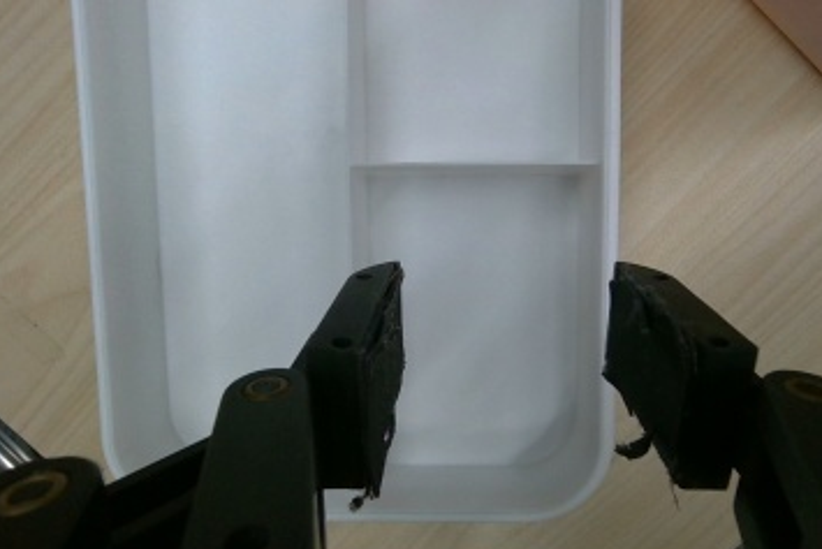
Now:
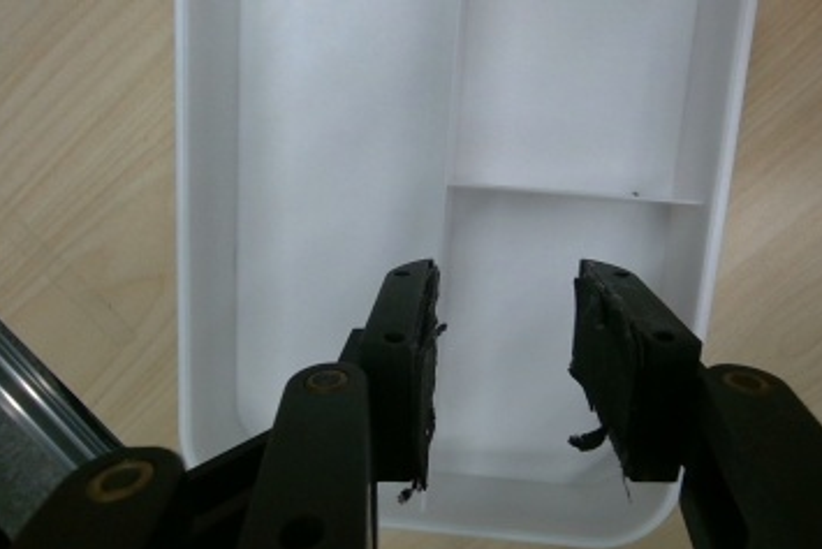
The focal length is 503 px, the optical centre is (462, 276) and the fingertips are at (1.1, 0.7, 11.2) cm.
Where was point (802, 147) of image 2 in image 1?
[697, 109]
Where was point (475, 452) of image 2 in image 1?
[417, 443]
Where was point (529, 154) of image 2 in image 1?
[435, 131]
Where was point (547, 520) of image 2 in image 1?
[489, 500]
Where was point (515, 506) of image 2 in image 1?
[458, 490]
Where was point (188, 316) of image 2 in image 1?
[104, 323]
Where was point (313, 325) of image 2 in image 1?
[244, 329]
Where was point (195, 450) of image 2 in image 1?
[120, 459]
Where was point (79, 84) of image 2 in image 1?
out of view
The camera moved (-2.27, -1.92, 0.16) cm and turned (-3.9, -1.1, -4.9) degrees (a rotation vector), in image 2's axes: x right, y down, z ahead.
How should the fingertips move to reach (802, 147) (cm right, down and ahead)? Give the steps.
In image 1: (697, 109)
Lens distortion: small
With the camera's turn undone = (697, 109) rotated by (3.9, 1.1, 4.9) degrees = (730, 90)
Shift in x = 730 - 802 = -72 px
Pixels from centre = 730 - 462 = 268 px
Depth = (focal length × move right - pixels from centre × move ahead) / shift = (503 × (-2.27) - 268 × 0.16) / (-72) = (-1141.81 - 42.88) / (-72) = -1184.69 / (-72) = 16.5 cm
Right of the camera = (x - centre x) × depth / focal length = (802 - 462) × 16.5 / 503 = 11.2 cm
Down from the camera = (y - centre y) × depth / focal length = (147 - 276) × 16.5 / 503 = -4.2 cm
Offset = (right, down, depth) - fingertips = (11.2, -4.2, 16.5) - (1.1, 0.7, 11.2) = (10.1, -4.9, 5.3) cm
Would closing now pinch that exact spot? no
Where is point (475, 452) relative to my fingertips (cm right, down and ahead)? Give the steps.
In image 1: (417, 443)
Lens distortion: small
With the camera's turn undone = (417, 443) rotated by (3.9, 1.1, 4.9) degrees = (415, 402)
Shift in x = 415 - 475 = -60 px
Pixels from centre = 415 - 462 = -47 px
Depth = (focal length × move right - pixels from centre × move ahead) / shift = (503 × (-2.27) - (-47) × 0.16) / (-60) = (-1141.81 - (-7.52)) / (-60) = -1134.29 / (-60) = 18.9 cm
Right of the camera = (x - centre x) × depth / focal length = (475 - 462) × 18.9 / 503 = 0.5 cm
Down from the camera = (y - centre y) × depth / focal length = (452 - 276) × 18.9 / 503 = 6.6 cm
Offset = (right, down, depth) - fingertips = (0.5, 6.6, 18.9) - (1.1, 0.7, 11.2) = (-0.6, 5.9, 7.7) cm
Would closing now pinch that exact spot? no
